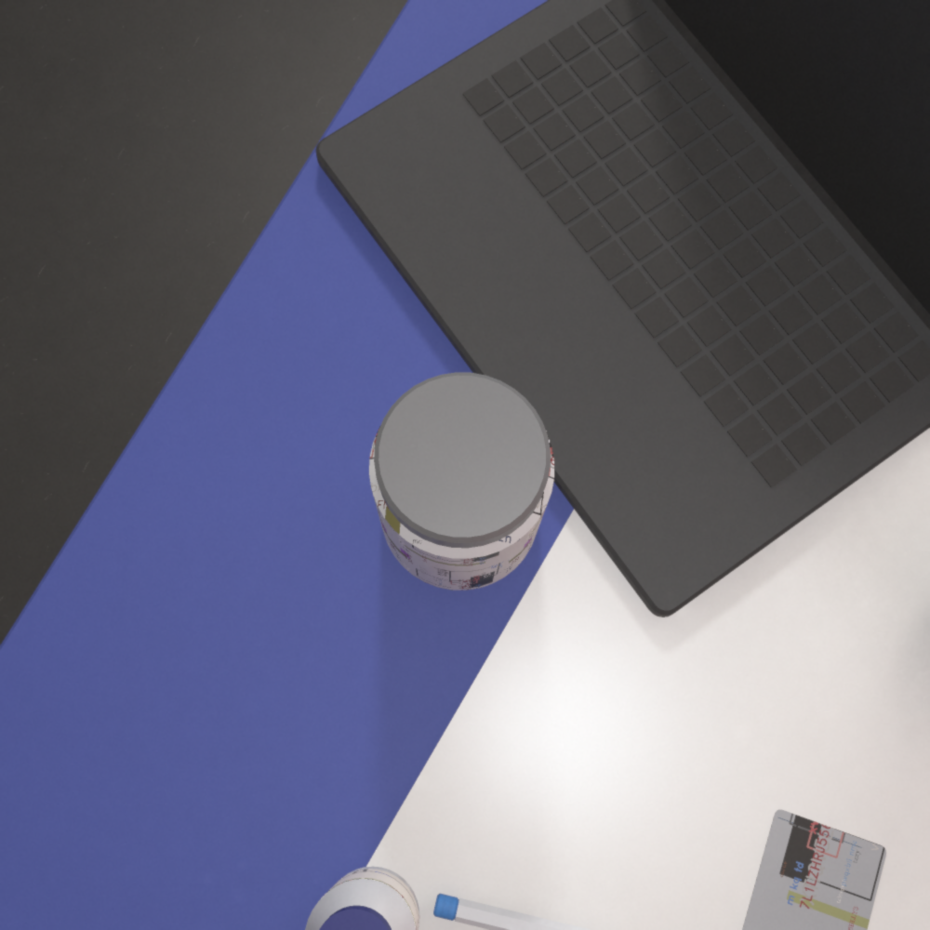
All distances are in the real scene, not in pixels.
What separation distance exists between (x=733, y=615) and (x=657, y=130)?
25.7 cm

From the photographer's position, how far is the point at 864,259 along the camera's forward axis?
0.622m

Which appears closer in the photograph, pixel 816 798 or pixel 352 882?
pixel 352 882

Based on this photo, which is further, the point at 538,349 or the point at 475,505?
the point at 538,349

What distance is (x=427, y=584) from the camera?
0.591 meters

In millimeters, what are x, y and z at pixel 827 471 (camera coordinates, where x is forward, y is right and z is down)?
(594, 178, 3)

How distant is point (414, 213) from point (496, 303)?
6.5cm

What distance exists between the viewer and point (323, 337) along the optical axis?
24.49 inches

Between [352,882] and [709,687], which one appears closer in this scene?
[352,882]

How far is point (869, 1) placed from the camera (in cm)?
53.0

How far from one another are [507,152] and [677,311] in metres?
0.124

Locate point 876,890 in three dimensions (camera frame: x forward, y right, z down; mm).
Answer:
(556, 190, 196)

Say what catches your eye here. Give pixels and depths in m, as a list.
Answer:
- laptop [675,254]: 0.621 m

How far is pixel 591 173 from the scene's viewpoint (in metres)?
0.631

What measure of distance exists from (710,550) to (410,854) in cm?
20.2

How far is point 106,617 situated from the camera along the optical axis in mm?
585

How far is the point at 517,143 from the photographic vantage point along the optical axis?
24.97 inches

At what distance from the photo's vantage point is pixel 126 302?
1512mm
